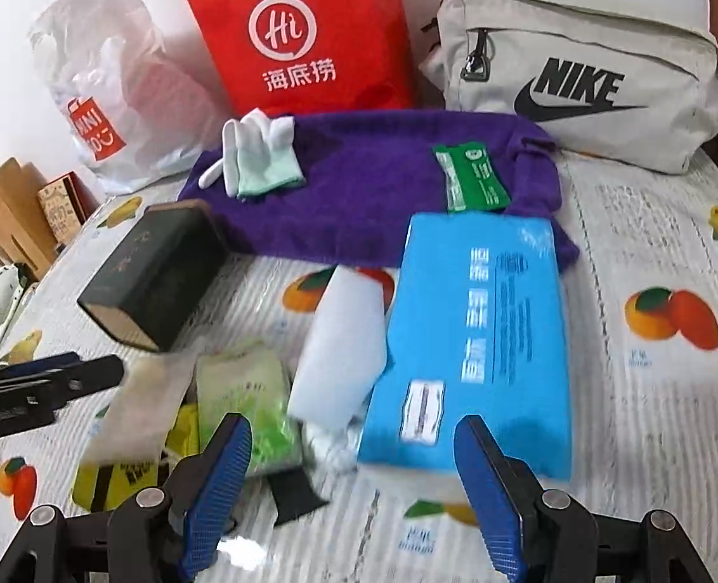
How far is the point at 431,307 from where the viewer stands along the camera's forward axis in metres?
0.185

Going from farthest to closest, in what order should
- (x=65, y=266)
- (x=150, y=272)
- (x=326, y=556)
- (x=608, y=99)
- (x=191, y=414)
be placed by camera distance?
(x=65, y=266) > (x=608, y=99) > (x=150, y=272) > (x=191, y=414) > (x=326, y=556)

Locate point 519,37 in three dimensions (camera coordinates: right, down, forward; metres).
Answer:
(0.164, -0.265, 0.316)

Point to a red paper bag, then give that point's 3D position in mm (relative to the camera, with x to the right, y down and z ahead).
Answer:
[300, 22], at (-64, -304, 360)

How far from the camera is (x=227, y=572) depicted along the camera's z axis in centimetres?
16.1

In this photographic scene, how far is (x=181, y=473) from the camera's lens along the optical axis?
0.078 meters

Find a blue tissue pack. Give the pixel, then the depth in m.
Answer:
[479, 346], 0.162 m

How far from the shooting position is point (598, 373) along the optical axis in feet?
0.647

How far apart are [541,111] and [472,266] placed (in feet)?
0.855

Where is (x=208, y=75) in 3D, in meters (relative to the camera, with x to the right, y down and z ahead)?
(-0.234, -0.348, 0.519)

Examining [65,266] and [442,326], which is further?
[65,266]

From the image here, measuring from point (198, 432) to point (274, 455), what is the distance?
4.8cm

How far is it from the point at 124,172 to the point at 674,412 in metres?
0.659

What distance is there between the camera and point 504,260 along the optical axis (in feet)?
0.632

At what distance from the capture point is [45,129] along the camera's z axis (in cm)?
63.7

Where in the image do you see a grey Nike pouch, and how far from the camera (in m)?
[580,79], 0.303 m

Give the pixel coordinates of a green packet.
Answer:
[243,403]

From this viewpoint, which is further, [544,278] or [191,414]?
[191,414]

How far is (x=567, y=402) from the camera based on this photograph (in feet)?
0.455

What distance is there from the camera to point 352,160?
16.09 inches

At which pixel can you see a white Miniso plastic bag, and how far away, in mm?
(104,79), 357 mm

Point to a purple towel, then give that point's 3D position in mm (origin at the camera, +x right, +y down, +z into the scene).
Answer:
[377,187], at (18, -99, 363)

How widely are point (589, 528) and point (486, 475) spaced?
0.031 meters
